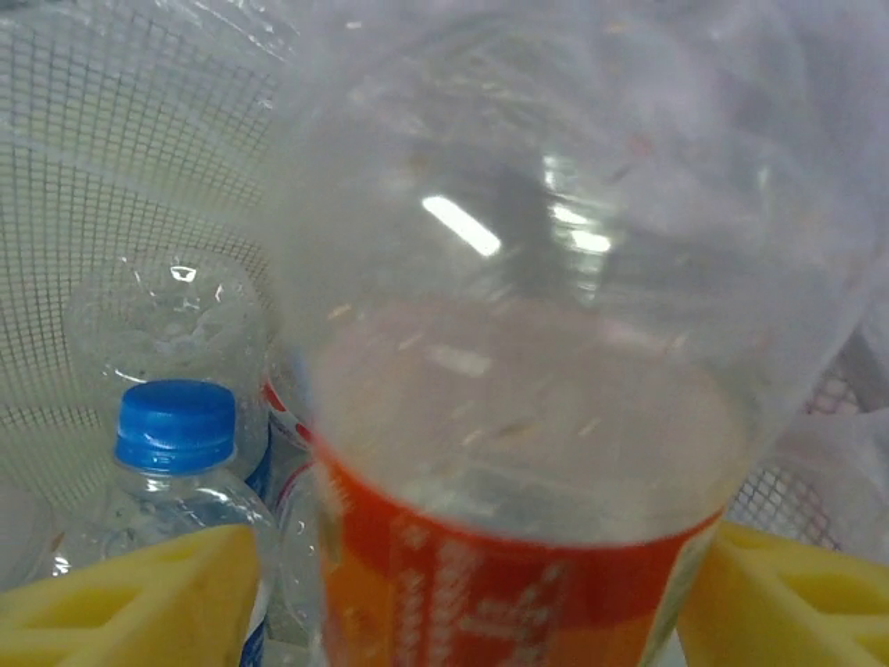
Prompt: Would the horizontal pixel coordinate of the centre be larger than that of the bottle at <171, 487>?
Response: yes

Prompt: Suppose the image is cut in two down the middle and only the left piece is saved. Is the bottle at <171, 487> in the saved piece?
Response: yes

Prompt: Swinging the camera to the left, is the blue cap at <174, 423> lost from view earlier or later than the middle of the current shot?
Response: later

